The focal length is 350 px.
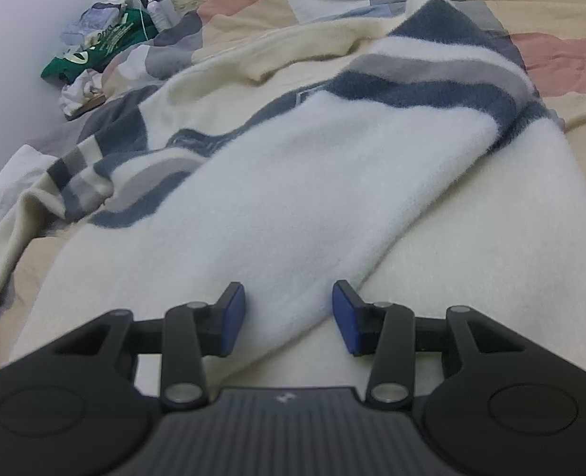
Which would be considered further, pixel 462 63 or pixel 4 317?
pixel 4 317

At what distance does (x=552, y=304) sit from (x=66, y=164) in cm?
62.5

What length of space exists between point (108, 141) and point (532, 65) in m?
0.620

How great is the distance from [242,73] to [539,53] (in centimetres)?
43.0

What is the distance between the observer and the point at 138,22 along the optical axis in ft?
3.669

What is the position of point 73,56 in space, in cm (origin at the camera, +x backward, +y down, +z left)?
(-97.2, -64.5, 80.8)

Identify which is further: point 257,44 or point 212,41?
point 212,41

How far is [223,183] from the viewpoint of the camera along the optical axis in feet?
0.745

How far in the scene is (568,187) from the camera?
5.81 inches

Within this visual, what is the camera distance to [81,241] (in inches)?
12.47

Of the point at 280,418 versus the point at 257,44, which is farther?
the point at 257,44

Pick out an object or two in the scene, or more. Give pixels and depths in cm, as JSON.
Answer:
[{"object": "patchwork quilt", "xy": [566, 56], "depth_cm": 29.2}]

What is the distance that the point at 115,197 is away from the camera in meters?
0.371

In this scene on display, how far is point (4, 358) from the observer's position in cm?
26.2

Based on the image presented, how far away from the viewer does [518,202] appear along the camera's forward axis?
15.8 cm

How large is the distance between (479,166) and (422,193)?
48 millimetres

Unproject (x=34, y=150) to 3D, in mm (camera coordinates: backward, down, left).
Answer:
(-551, -165, 521)

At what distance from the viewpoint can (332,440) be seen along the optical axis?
0.048m
